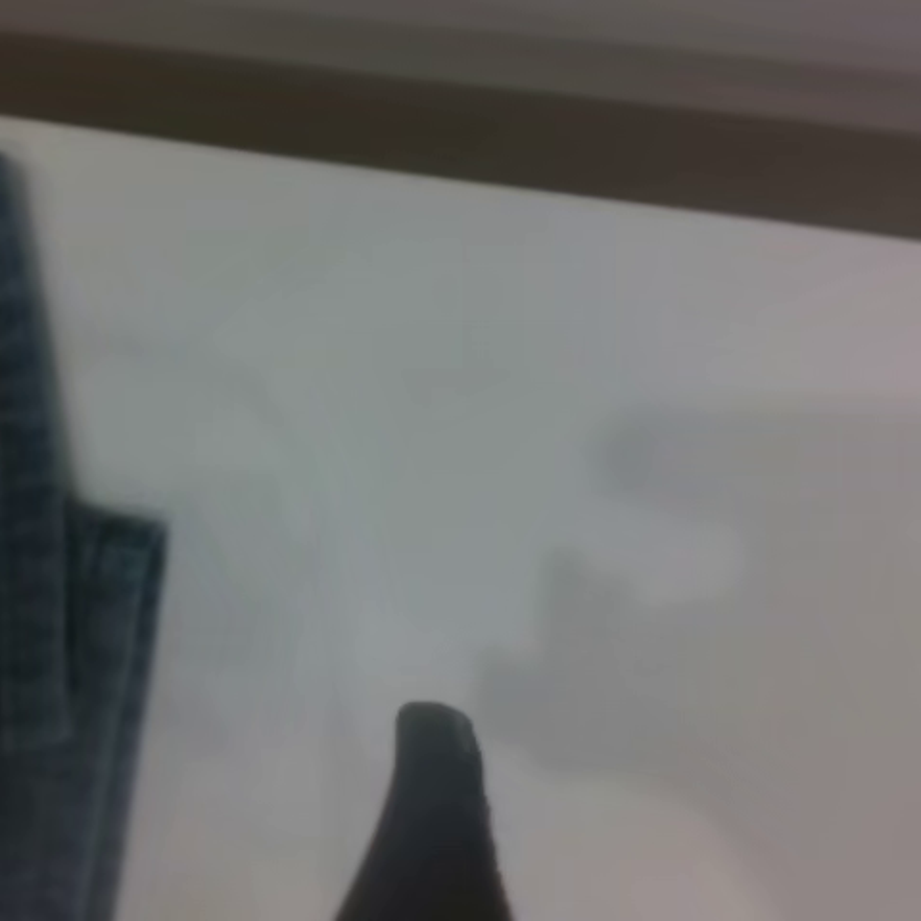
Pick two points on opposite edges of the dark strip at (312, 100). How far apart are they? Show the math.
Actual size ≈ 3.1 cm
Opposite edges: (305, 155), (316, 71)
Size in the image = √((316 − 305)² + (155 − 71)²) = 85 px
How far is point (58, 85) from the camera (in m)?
0.420
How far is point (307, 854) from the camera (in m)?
0.361
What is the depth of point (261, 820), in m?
0.364
